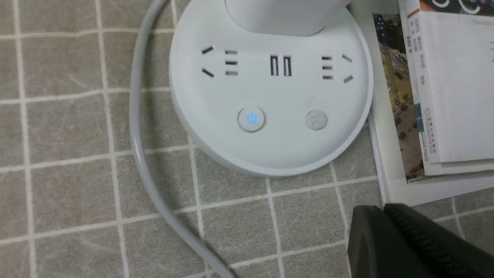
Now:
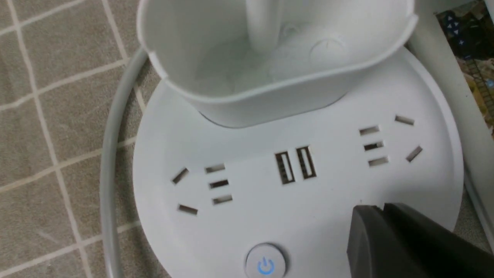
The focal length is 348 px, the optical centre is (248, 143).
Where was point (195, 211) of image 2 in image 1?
[212, 75]
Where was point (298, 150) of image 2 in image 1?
[284, 58]
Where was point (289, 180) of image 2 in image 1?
[274, 74]
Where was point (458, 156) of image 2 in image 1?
[370, 88]
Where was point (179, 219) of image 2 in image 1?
[201, 77]
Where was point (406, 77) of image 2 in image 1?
[353, 35]
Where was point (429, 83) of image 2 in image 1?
[363, 43]
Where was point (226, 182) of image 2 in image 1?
[236, 63]
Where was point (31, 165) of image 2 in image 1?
[77, 24]
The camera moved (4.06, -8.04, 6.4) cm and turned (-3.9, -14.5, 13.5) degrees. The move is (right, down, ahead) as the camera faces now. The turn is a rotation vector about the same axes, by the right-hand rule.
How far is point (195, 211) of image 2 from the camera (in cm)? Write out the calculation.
Match in image 1: (212, 75)
Lens distortion: small
With the camera's turn undone = (212, 75) rotated by (3.9, 14.5, -13.5) degrees = (282, 50)
Disparity in y = 50 − 211 = -161 px
Pixels from centre = 50 − 143 = -93 px
Depth = (focal length × move down − pixels from centre × move ahead) / disparity = (348 × (-8.04) − (-93) × 6.4) / (-161) = (-2797.92 − (-595.2)) / (-161) = -2202.72 / (-161) = 13.7 cm
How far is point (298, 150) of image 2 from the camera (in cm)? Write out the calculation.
Match in image 1: (284, 58)
Lens distortion: small
With the camera's turn undone = (284, 58) rotated by (3.9, 14.5, -13.5) degrees = (352, 10)
Disparity in y = 10 − 150 = -140 px
Pixels from centre = 10 − 143 = -133 px
Depth = (focal length × move down − pixels from centre × move ahead) / disparity = (348 × (-8.04) − (-133) × 6.4) / (-140) = (-2797.92 − (-851.2)) / (-140) = -1946.72 / (-140) = 13.9 cm
